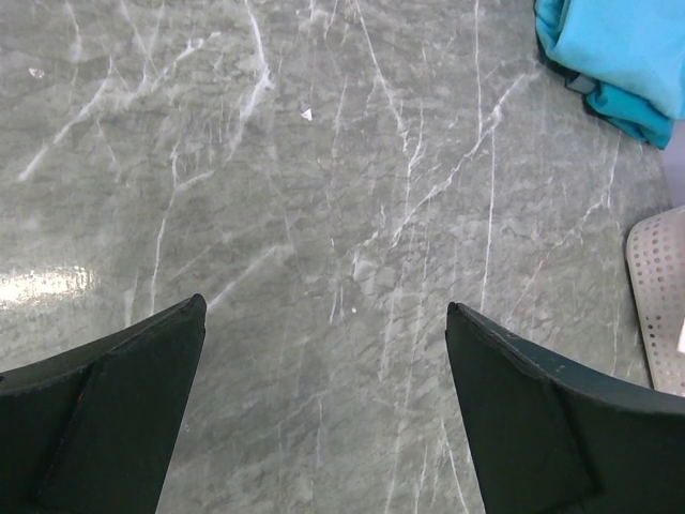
the spot at pixel (421, 21) distance to camera (mm):
413
the spot at pixel (614, 116) to the spot at pixel (50, 278) straight line (mm):
626
depth at the spot at pixel (207, 63) (mm):
298
the spot at pixel (614, 116) depth from viewpoint (mm):
531
closer one (the spot at pixel (614, 353), the spot at pixel (50, 278)):
spot at pixel (50, 278)
the spot at pixel (36, 243) vs the spot at pixel (578, 365) closest:
spot at pixel (578, 365)
